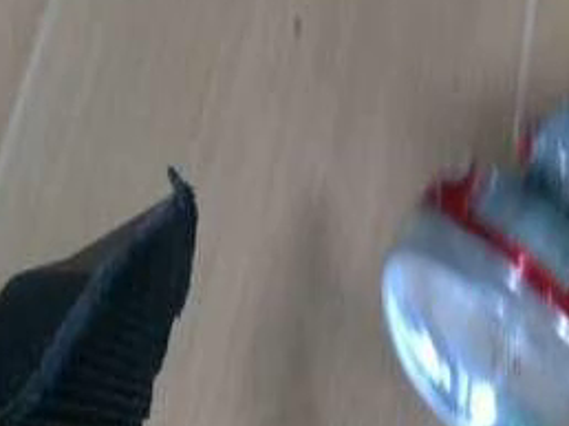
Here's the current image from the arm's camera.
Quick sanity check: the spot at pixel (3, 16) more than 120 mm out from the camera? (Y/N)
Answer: Y
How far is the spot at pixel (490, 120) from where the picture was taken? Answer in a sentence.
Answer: I'd say 199 mm.
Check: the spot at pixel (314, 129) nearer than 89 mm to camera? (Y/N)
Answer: N
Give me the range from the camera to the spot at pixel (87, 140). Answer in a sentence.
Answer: The spot at pixel (87, 140) sits about 234 mm away.
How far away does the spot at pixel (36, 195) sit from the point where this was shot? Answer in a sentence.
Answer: The spot at pixel (36, 195) sits about 233 mm away.
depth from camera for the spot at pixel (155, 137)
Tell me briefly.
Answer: Estimated at 228 mm.
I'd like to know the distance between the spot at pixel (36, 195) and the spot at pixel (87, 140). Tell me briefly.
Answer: 19 mm or so.
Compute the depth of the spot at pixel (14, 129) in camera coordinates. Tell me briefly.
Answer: Close to 242 mm.
